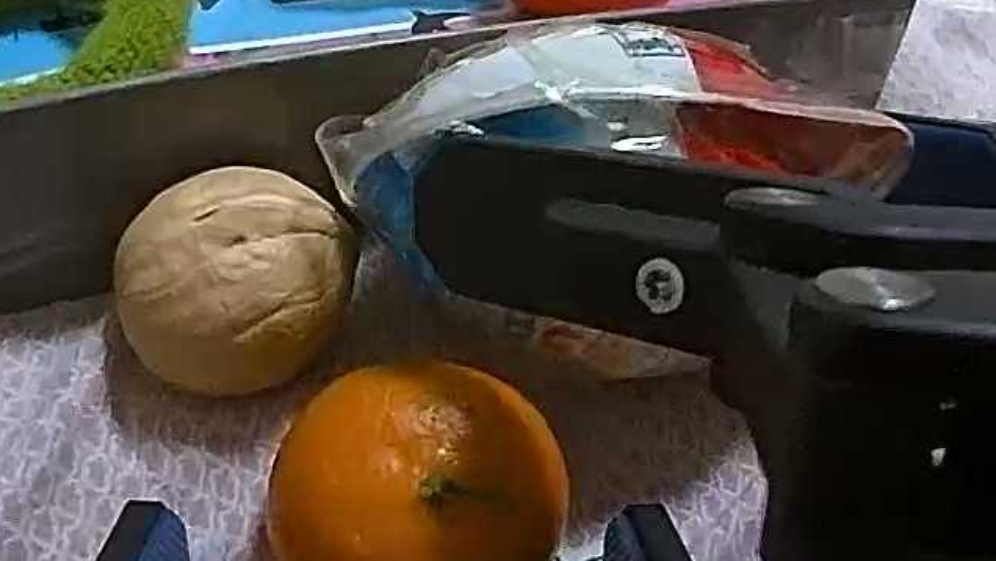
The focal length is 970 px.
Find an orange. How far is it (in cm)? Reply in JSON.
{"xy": [415, 503], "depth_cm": 10.7}
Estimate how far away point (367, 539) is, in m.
0.107
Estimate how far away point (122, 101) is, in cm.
12.8
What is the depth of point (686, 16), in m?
0.158
